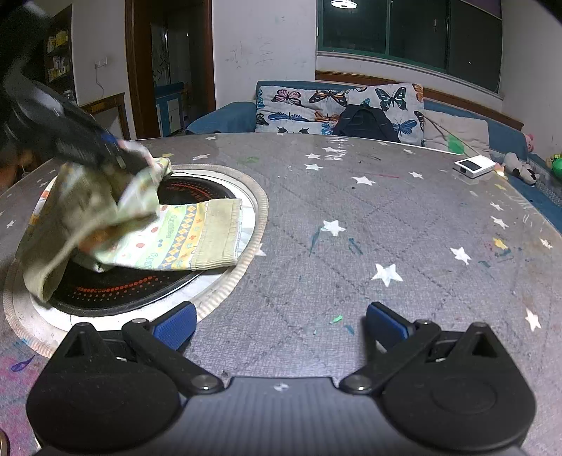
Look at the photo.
### depth of the grey star-patterned table at (x=351, y=228)
A rough figure will do.
24 cm

### So which is further, the blue sofa at (x=224, y=117) or the white box at (x=474, y=166)?
The blue sofa

### Of the dark backpack at (x=365, y=125) and the round inset cooktop at (x=116, y=291), which has the smaller depth?
The round inset cooktop

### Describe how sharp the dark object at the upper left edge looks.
Blurred by motion

### Of the two, the spot at pixel (x=140, y=120) and the point at (x=168, y=235), which is closest to the camera?
The point at (x=168, y=235)

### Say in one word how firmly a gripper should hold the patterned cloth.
Gently

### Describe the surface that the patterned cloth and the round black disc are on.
Grey surface with white stars

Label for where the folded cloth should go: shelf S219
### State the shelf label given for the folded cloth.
Shelf S219

